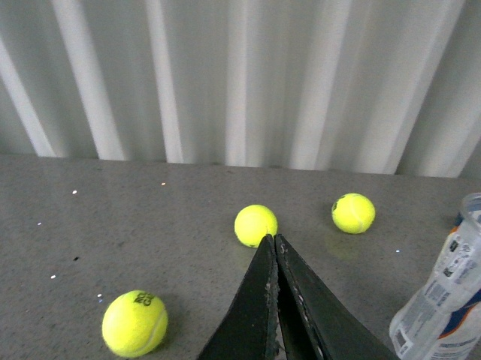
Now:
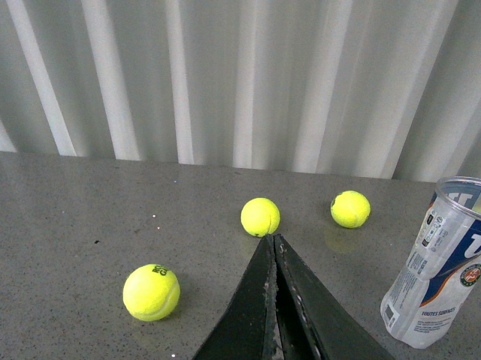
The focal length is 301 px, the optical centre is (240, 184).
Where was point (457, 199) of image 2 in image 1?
out of view
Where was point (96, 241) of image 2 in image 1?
[76, 258]
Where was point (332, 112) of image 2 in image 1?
[332, 106]
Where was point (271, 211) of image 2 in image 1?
[268, 221]
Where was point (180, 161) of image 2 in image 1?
[169, 160]
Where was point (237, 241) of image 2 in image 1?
[232, 252]
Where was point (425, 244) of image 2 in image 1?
[447, 273]
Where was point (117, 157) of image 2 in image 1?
[100, 157]
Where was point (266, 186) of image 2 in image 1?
[261, 186]
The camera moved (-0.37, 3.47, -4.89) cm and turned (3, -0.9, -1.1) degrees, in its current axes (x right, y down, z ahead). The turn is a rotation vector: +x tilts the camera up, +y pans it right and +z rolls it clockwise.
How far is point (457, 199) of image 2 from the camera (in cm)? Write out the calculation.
Same point in image 1: out of view, so can't triangulate
Estimated depth ~ 32.5 cm
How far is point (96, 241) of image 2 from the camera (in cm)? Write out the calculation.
Same point in image 1: (76, 258)
Lens distortion: small
Corrected for the turn = (76, 258) rotated by (-3, 0.9, 1.1) degrees = (78, 271)
Parallax in y = 271 - 241 = 30 px
Pixels from centre = 271 - 184 = 87 px
Depth = (focal length * move down - pixels from centre * move ahead) / parallax = (301 * 3.47 - 87 * (-4.89)) / 30 = (1044.47 - (-425.43)) / 30 = 1469.9 / 30 = 49.0 cm
